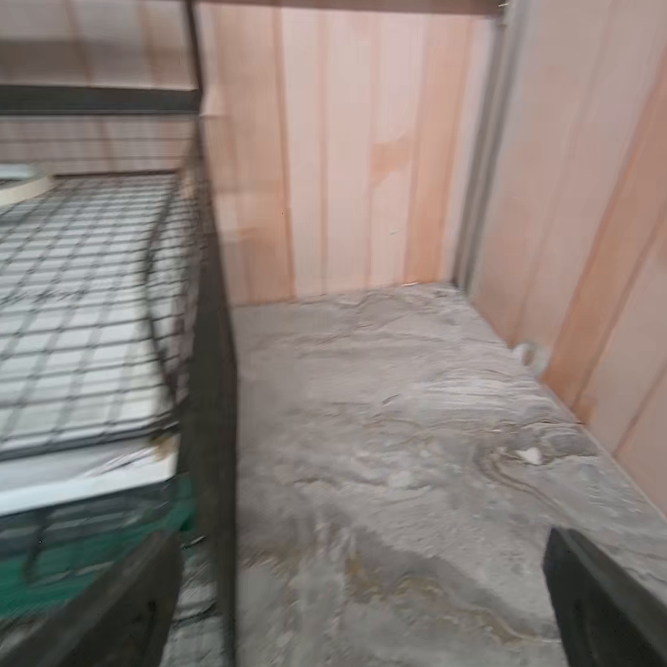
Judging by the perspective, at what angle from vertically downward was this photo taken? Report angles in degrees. 55
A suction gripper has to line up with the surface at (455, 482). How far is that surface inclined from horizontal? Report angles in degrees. 0
